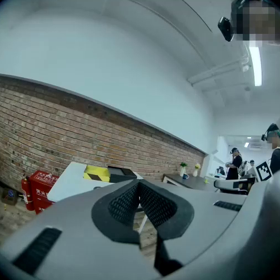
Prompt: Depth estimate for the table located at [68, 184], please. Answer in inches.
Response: 15.4 in

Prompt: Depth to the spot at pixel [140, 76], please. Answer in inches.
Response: 36.1 in

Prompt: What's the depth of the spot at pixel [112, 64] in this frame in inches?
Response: 28.7 in

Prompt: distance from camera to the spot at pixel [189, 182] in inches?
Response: 45.7 in

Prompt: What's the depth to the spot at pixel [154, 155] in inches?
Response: 50.2 in

